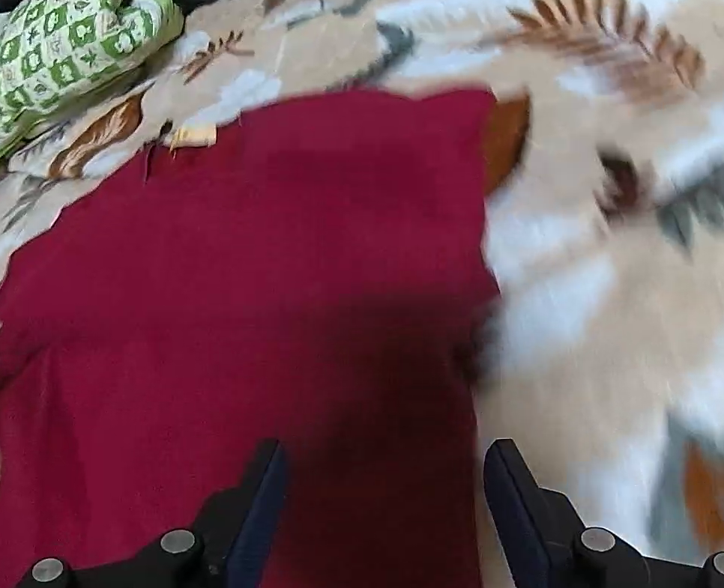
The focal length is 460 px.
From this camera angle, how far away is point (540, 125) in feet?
0.828

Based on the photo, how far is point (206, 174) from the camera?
0.991 ft

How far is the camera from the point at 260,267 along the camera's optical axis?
0.774ft

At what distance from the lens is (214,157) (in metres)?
0.324

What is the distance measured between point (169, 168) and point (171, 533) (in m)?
0.328

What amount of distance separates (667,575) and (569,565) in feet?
0.068

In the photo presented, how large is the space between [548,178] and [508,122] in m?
0.057

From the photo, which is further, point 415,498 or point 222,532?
point 415,498

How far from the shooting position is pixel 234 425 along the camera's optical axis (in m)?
0.205

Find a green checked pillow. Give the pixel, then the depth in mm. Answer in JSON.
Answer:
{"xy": [52, 50], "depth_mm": 418}

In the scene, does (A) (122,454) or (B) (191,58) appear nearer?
(A) (122,454)

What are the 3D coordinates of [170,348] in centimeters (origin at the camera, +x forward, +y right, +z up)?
(24.0, -10.6, -2.9)

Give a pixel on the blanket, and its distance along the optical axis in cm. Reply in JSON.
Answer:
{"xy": [711, 251], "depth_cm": 17.5}

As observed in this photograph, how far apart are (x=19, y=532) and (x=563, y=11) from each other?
542 millimetres

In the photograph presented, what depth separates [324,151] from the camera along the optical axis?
0.260 metres

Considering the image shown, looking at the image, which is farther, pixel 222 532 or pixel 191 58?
pixel 191 58

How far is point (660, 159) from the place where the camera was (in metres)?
0.198

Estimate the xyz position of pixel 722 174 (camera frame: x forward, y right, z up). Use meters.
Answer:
(0.188, 0.192, 0.070)

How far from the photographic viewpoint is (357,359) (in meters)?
0.199
